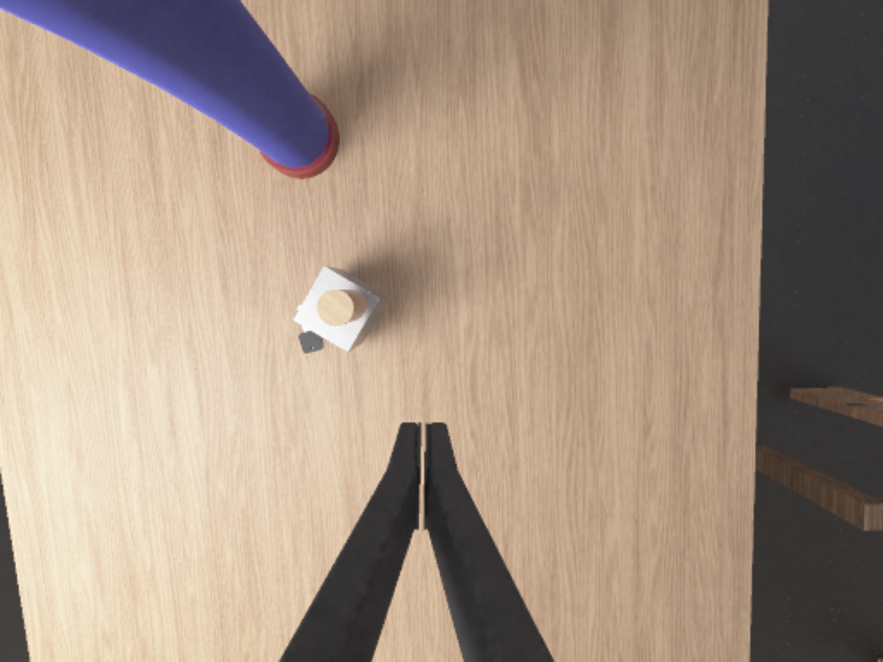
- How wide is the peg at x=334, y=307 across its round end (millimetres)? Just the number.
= 32
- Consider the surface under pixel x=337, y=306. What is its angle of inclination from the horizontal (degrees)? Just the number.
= 0
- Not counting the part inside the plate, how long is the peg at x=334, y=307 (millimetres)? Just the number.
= 58
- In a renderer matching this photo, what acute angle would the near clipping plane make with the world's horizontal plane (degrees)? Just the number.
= 6
